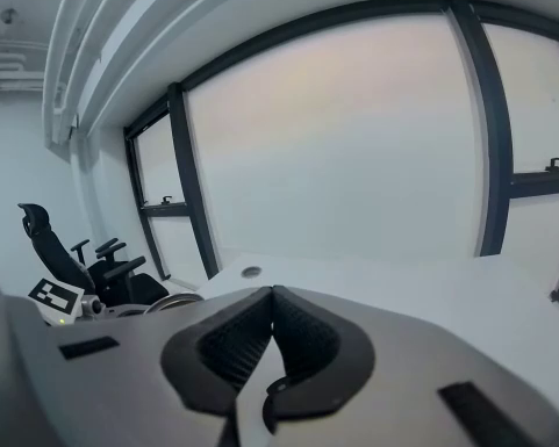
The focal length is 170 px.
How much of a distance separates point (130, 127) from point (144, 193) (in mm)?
726

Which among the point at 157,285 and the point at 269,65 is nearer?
the point at 269,65

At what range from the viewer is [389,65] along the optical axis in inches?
20.54

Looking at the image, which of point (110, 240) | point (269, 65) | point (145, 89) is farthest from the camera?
point (110, 240)

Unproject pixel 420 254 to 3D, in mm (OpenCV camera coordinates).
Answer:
(703, 172, 757)

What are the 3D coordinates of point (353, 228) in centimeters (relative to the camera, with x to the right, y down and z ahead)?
(37.4, 2.8, 85.3)

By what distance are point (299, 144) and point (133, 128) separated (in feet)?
5.65

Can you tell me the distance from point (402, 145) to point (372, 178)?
0.20 m

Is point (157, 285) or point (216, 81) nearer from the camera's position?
point (216, 81)

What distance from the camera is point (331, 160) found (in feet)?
2.57

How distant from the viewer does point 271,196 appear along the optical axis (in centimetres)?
97.9

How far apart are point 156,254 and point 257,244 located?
4.722 feet

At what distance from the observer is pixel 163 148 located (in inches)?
47.43

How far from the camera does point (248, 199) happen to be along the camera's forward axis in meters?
1.05

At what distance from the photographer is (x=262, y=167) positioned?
0.94 meters

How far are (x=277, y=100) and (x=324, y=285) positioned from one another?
0.87m

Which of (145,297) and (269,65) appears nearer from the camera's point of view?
(269,65)

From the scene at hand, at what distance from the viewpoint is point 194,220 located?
46.28 inches

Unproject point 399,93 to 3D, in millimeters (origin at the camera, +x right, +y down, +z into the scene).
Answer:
(533, -547, 558)

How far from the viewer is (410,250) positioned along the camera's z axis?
0.77 metres

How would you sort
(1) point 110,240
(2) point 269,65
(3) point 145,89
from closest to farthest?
(2) point 269,65, (3) point 145,89, (1) point 110,240

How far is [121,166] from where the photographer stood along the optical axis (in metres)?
1.36

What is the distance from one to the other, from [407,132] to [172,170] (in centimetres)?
157.0
